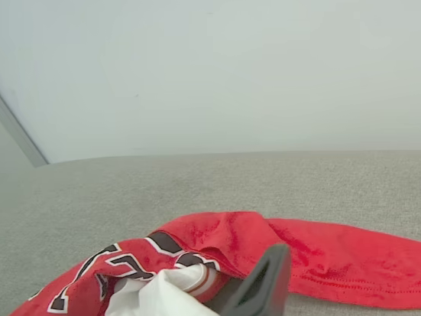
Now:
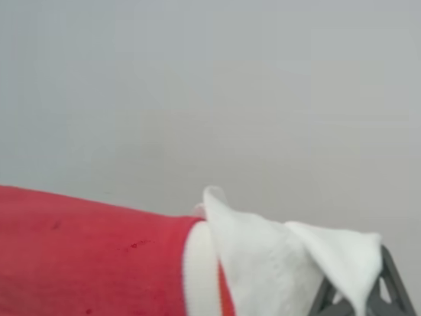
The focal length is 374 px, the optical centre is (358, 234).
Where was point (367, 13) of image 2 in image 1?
out of view
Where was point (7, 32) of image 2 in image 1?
out of view
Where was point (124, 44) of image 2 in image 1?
out of view
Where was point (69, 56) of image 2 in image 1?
out of view
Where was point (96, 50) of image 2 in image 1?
out of view
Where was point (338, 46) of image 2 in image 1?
out of view
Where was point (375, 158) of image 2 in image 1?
out of view
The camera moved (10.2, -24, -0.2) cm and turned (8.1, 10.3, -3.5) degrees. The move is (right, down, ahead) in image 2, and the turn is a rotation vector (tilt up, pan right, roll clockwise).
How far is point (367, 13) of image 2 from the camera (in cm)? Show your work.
Match in image 1: out of view, so can't triangulate
Depth by eye: about 41.1 cm
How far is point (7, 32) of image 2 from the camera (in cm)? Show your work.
Match in image 1: out of view, so can't triangulate
Depth by eye: about 45.4 cm
